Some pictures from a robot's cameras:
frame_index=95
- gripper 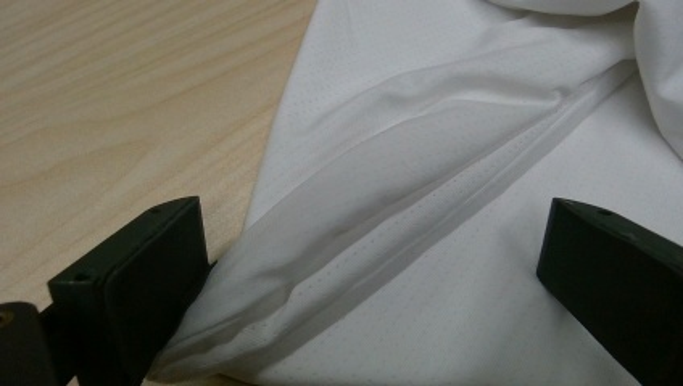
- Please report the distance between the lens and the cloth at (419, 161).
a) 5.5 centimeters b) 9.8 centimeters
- b) 9.8 centimeters
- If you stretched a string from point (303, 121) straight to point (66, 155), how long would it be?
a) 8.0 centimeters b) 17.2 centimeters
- a) 8.0 centimeters
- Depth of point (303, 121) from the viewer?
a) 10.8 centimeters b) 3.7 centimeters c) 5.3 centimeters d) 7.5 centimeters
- a) 10.8 centimeters
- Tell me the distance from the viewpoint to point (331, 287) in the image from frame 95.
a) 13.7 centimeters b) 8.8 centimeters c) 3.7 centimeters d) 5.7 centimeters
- b) 8.8 centimeters
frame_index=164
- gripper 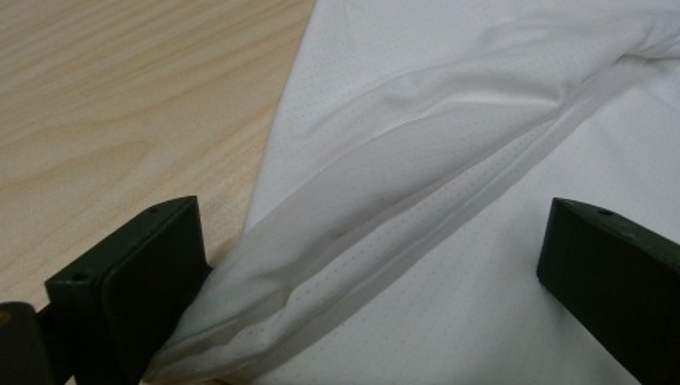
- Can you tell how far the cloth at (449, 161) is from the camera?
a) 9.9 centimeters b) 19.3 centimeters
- a) 9.9 centimeters
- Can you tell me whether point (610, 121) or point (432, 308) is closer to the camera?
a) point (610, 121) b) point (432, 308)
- b) point (432, 308)
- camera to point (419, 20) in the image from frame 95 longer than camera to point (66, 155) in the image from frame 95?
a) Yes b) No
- a) Yes
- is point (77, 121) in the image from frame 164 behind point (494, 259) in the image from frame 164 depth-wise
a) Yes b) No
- a) Yes
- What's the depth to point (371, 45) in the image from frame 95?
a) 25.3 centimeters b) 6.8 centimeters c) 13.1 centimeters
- c) 13.1 centimeters
